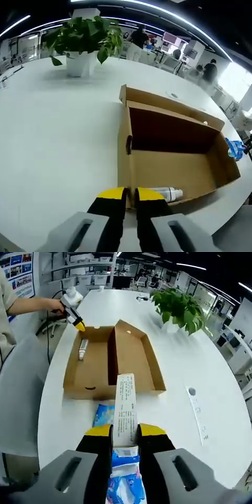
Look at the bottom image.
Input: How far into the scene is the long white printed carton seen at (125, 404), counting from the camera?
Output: 13.0 centimeters.
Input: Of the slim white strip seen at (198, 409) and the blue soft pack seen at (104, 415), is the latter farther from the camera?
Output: No.
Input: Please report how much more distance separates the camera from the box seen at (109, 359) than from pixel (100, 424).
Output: 17.1 centimeters.
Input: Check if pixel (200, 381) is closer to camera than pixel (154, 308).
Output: Yes.
